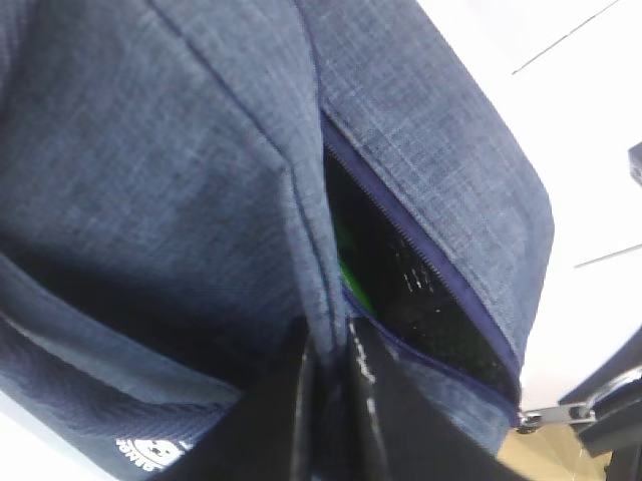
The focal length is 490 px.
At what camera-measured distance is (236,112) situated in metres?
0.094

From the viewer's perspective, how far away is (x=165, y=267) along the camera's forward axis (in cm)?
11.9

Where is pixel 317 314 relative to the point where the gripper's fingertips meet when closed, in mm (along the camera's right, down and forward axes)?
(-4, -15, -21)

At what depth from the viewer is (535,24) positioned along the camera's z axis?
1.781 ft

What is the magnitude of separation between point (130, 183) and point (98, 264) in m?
0.027

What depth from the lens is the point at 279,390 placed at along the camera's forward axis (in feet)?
0.274

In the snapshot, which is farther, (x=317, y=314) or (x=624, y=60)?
(x=624, y=60)

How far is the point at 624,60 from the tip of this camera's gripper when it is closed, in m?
0.582

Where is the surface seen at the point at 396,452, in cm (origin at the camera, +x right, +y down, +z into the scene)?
(1.0, 3.0, 6.7)

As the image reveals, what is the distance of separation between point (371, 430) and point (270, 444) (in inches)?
0.62

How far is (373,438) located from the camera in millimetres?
73

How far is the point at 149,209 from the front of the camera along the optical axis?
11.0cm

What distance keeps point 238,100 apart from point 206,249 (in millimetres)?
38

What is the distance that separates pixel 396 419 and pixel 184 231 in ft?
0.208

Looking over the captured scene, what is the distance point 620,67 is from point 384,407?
0.607m

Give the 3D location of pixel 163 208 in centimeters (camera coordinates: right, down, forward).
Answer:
(-3.6, -0.4, 11.0)

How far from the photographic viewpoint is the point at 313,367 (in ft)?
0.320

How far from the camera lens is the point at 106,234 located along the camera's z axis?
0.378 feet

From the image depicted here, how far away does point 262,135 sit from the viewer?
0.095 m

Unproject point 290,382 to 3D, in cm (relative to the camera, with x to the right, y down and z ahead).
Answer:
(-0.6, 2.7, 8.6)

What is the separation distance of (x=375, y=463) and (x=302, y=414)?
0.014m
